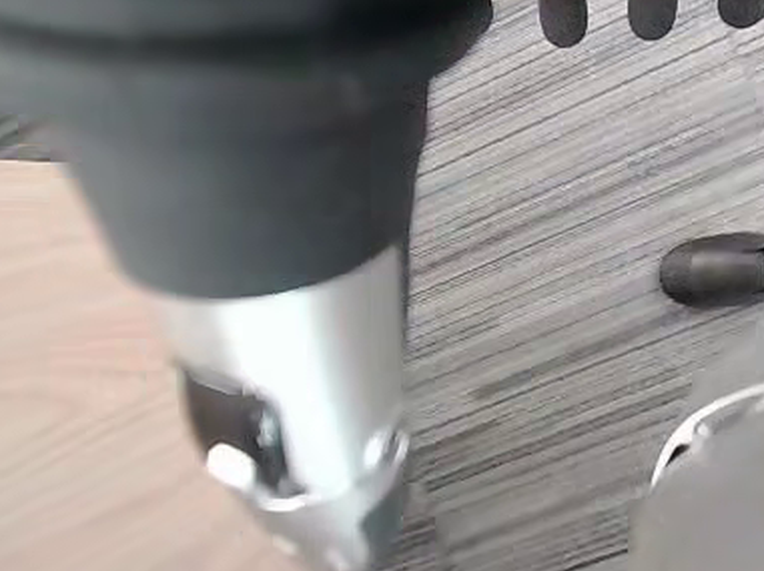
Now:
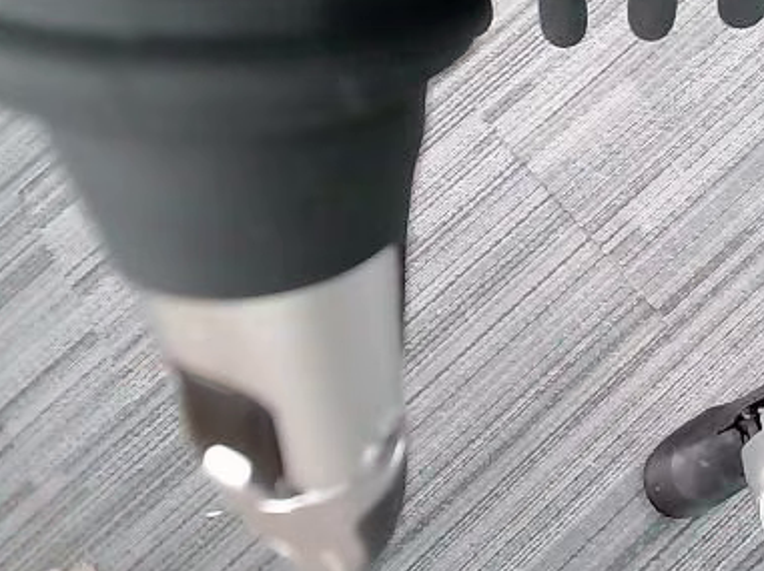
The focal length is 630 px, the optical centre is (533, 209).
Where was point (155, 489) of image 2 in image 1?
hidden
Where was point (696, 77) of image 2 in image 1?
out of view
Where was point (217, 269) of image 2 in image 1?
on the gripper
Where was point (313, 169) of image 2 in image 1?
on the gripper
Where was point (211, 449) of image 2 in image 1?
on the gripper
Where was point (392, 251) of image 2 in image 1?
on the gripper
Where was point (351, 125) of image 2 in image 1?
on the gripper
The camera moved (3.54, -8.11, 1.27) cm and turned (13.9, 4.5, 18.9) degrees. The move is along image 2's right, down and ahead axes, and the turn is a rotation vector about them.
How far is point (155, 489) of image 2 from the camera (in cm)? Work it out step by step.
Same point in image 1: hidden, so can't triangulate
Estimated depth ≈ 53.9 cm
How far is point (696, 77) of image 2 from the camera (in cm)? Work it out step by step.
Same point in image 1: out of view, so can't triangulate
Estimated depth ≈ 57.2 cm
